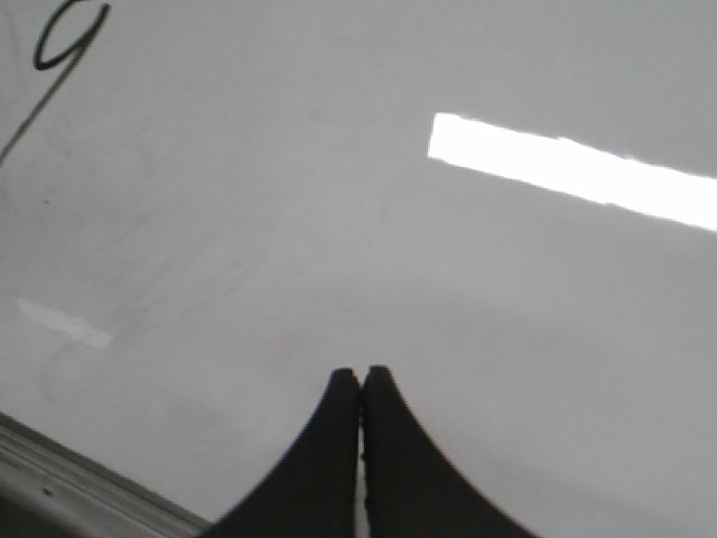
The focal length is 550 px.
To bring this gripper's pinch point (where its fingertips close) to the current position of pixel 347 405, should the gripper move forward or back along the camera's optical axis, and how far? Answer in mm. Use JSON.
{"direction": "back", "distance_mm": 23}

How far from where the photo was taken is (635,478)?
147 millimetres

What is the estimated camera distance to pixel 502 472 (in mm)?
152

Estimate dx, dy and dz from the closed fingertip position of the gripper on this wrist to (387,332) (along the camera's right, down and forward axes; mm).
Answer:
(7, -9, 51)

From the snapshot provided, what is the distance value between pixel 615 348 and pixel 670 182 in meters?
0.05

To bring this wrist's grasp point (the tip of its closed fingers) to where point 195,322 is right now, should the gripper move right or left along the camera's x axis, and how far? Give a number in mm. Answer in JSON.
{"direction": "left", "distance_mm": 55}

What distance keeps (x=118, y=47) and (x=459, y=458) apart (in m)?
0.20

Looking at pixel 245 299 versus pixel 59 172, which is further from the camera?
pixel 59 172

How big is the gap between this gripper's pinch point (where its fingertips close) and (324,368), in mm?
52

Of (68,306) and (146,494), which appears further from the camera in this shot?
(68,306)

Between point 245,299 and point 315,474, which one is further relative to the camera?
point 245,299

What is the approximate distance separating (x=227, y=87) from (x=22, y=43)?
0.315 ft

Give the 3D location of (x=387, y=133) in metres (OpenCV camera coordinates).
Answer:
(0.008, -0.042, 0.187)

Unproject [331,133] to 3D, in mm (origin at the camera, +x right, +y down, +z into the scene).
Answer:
(-11, -43, 190)

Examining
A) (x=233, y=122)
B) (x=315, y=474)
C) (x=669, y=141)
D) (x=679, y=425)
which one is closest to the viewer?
(x=315, y=474)

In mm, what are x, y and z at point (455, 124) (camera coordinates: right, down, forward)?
(31, -44, 184)

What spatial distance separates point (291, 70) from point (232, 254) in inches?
2.82

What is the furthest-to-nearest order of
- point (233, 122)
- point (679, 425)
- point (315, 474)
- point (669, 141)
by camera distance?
point (233, 122), point (669, 141), point (679, 425), point (315, 474)

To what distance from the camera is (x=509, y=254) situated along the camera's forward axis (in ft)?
0.55

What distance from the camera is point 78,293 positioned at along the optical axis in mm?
188

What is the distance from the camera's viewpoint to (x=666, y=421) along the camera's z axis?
149mm

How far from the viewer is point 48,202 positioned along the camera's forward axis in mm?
201

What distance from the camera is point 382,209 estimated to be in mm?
179

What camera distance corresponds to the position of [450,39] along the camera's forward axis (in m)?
0.19

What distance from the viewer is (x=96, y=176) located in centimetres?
20.1

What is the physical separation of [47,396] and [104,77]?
119mm

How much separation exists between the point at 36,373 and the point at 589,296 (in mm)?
176
